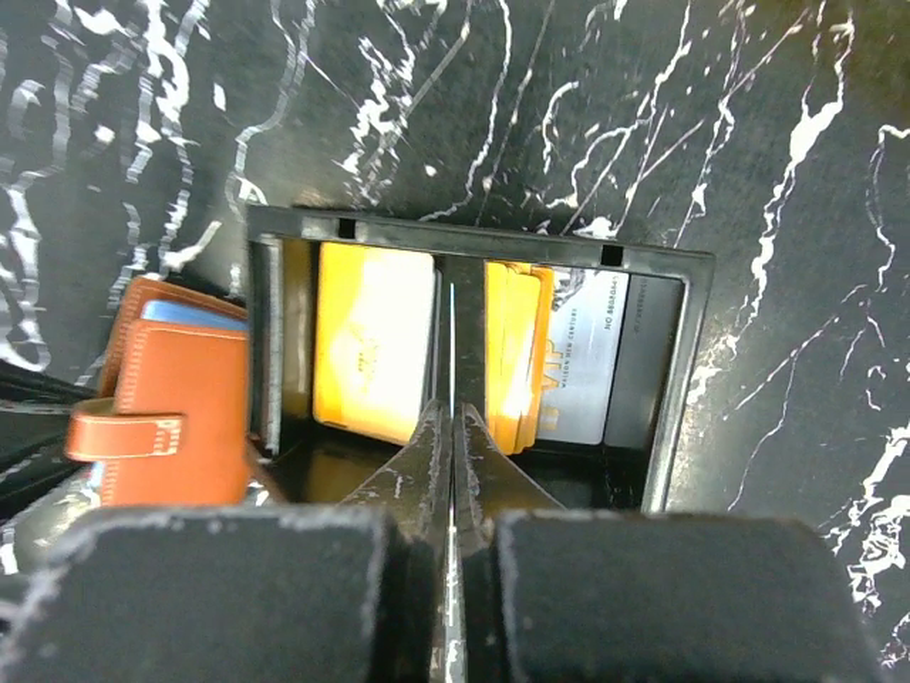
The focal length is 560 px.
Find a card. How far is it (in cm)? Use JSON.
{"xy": [589, 298], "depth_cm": 25.5}
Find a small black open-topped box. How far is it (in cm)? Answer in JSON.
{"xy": [320, 461], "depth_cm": 25.1}
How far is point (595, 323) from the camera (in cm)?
25.7
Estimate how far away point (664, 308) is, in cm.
20.9
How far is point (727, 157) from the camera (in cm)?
24.8
